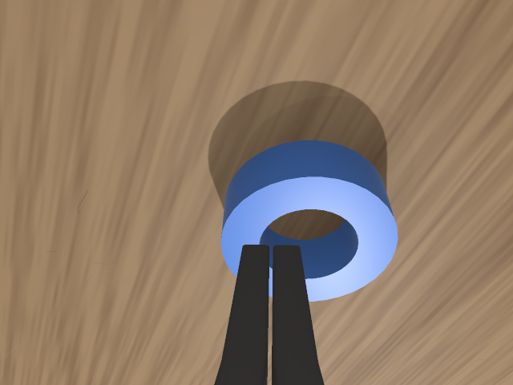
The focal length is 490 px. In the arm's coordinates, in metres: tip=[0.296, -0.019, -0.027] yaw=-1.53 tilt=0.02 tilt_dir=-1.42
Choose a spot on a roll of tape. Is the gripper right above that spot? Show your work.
Roll of tape: pixel (313, 187)
Where the gripper would land: (269, 104)
Gap right in the picture ≈ 0.012 m
Gap up in the picture ≈ -0.017 m
Picture right, in the arm's axes = (cos(yaw), sin(yaw)) = (cos(-1.53), sin(-1.53)) = (0.041, -0.999)
Picture up, in the arm's axes = (-sin(yaw), cos(yaw)) = (0.999, 0.041)
Move = gap right * picture right + gap up * picture up = 0.012 * (0.041, -0.999) + (-0.017) * (0.999, 0.041) = (-0.016, -0.013) m
Target = tip + move = (0.296, -0.019) + (-0.016, -0.013) = (0.280, -0.032) m
Distance to move = sqrt((-0.016)^2 + (-0.013)^2) = 0.021 m
Lined up (within 0.02 m)? 0.021 >= 0.02, so no
